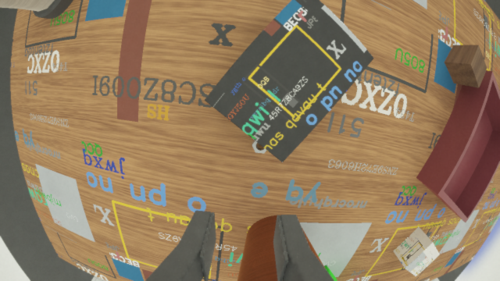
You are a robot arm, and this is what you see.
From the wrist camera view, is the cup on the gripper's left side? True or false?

False

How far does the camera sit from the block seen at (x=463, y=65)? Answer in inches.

Approximately 4.9 inches.

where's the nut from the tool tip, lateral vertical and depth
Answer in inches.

That's 0.3 inches to the right, 0.9 inches up and 3.0 inches forward.

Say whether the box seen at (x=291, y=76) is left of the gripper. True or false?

False

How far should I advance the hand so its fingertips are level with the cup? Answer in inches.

About 1.1 inches.

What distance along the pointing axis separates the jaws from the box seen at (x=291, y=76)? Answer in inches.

Around 1.5 inches forward.

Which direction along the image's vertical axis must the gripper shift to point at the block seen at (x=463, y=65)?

Looks like up.

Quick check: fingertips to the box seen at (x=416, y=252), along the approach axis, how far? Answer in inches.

The box seen at (x=416, y=252) is 2.1 inches ahead.

